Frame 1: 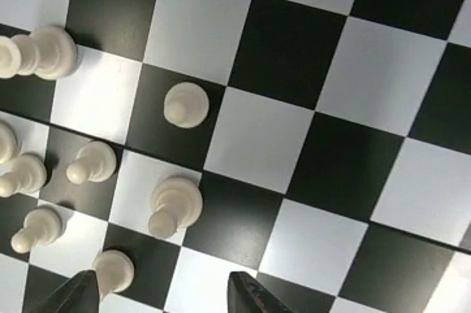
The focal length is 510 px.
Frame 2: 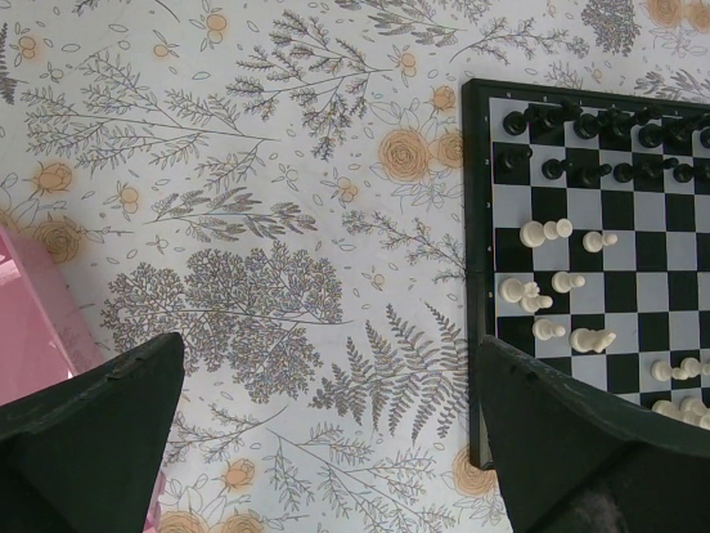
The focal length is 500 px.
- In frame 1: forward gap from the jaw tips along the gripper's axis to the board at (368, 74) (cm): 6.3
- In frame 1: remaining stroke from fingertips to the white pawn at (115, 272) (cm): 3.5
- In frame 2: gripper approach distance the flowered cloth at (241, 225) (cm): 16.2
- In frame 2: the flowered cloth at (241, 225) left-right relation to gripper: left
